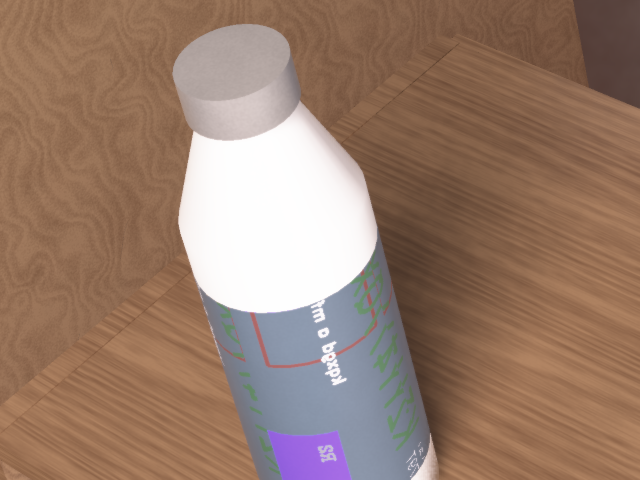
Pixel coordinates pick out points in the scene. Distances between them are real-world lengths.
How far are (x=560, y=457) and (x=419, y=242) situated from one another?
0.348 feet

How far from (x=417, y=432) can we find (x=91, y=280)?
0.620 m

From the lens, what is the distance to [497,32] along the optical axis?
1525 millimetres

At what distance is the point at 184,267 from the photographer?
2.909ft

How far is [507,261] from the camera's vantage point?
859 millimetres

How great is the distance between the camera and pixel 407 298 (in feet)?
2.808

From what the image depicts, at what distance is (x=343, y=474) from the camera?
76.5 cm

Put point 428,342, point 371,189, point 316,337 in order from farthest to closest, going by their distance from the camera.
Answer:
1. point 371,189
2. point 428,342
3. point 316,337

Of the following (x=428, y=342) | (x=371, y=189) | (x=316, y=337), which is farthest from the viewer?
(x=371, y=189)

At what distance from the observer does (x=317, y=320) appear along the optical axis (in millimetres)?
728

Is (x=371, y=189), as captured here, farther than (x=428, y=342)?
Yes

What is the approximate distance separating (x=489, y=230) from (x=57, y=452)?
0.150 meters

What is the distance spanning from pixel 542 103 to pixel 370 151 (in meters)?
0.058

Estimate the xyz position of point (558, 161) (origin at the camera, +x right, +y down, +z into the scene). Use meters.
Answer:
(0.075, -0.025, 0.888)

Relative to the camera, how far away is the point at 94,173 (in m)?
1.353

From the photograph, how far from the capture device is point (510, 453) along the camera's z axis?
799 mm

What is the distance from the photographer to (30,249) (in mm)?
1342

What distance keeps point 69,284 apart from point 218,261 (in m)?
0.658

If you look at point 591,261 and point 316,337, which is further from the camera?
point 591,261

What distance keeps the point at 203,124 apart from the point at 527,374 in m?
0.165

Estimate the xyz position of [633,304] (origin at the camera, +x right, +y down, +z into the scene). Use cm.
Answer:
(9.3, 1.9, 83.4)

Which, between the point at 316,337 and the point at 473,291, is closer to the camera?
the point at 316,337

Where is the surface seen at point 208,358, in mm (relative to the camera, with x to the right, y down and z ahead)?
(-34, 36, 854)
